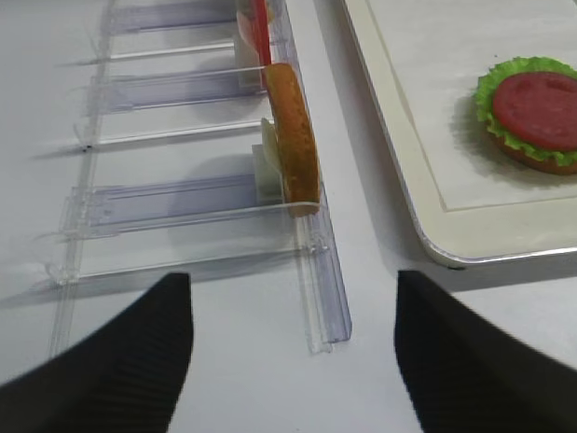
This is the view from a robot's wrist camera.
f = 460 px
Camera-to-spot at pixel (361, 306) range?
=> 29.3 cm
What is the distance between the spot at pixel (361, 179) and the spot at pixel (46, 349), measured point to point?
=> 23.9 cm
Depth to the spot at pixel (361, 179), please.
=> 34.7 cm
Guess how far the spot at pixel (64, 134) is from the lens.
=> 38.0 cm
